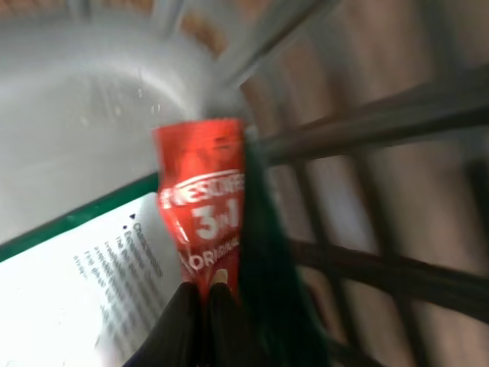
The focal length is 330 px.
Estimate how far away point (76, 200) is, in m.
0.113
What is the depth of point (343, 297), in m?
0.100
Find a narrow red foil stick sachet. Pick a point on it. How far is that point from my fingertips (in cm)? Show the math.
Where the fingertips would meet: pixel (195, 301), depth: about 9.5 cm
Narrow red foil stick sachet: pixel (200, 144), depth: about 9.3 cm
Forward = object depth - fingertip depth = 9.3 - 9.5 = -0.2 cm
Right of the fingertips: about 0.1 cm
Down from the fingertips: about -4.5 cm
Straight-line distance = sqrt(forward^2 + right^2 + down^2) = sqrt((-0.2)^2 + 0.1^2 + (-4.5)^2) = 4.5 cm
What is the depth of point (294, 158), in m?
0.101
